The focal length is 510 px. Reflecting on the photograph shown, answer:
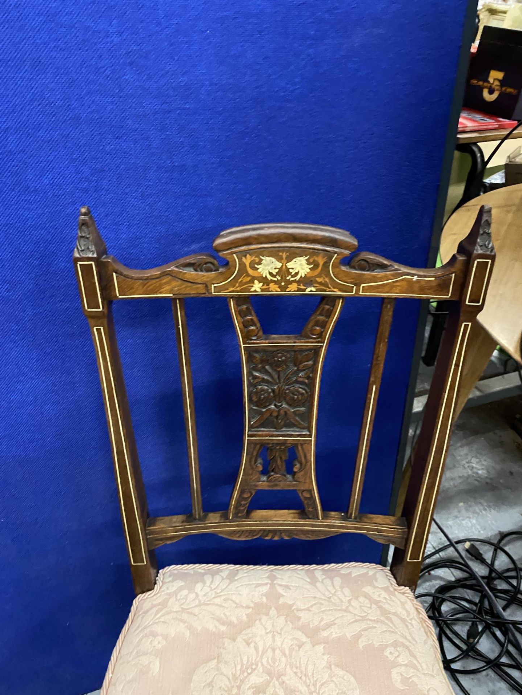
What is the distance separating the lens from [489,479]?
167 centimetres

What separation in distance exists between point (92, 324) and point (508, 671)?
1.25 metres

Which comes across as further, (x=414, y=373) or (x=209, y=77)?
(x=414, y=373)

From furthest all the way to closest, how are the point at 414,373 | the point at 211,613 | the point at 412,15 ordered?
the point at 414,373
the point at 211,613
the point at 412,15

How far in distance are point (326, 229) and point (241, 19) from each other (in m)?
0.29

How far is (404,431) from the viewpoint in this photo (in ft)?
3.30

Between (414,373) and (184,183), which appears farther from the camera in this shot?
(414,373)

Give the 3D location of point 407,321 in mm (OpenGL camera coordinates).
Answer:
(251, 44, -870)

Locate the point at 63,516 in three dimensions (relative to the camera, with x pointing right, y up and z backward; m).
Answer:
(-0.37, -0.32, -0.95)

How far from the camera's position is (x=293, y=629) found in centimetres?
75

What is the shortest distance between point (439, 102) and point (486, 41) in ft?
1.90

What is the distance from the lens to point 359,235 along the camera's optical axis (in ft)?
2.57

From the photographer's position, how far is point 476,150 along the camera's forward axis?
4.08ft

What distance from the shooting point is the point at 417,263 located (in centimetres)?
82

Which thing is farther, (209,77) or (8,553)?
(8,553)

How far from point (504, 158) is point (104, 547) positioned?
1.53m

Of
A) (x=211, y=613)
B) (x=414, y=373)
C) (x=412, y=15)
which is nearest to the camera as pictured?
(x=412, y=15)

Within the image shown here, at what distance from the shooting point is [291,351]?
67 centimetres

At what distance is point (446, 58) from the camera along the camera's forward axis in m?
0.68

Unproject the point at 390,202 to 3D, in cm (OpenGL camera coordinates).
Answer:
(19, 22, -76)

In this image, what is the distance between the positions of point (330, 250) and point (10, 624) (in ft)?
3.23

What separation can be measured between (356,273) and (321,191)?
0.63ft

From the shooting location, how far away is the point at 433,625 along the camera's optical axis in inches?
49.6
